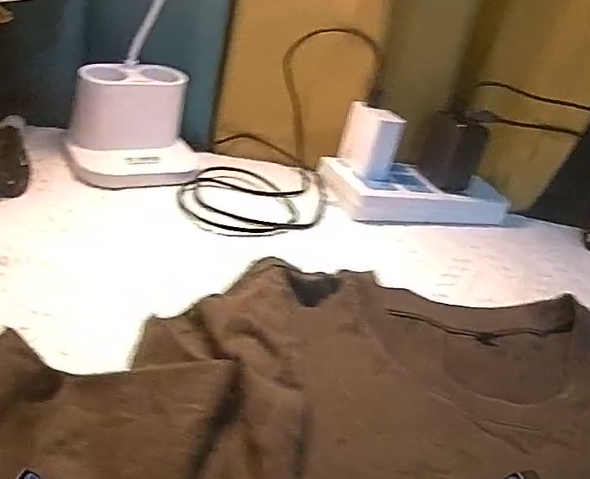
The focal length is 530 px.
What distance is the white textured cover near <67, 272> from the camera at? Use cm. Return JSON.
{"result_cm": 28.6}

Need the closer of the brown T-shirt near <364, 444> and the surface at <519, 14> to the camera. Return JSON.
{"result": "brown T-shirt near <364, 444>"}

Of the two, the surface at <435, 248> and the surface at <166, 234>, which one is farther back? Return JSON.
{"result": "surface at <435, 248>"}

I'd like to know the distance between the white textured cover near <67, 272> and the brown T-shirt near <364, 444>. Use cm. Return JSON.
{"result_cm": 18.9}

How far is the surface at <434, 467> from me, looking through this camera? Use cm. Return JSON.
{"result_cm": 22.8}

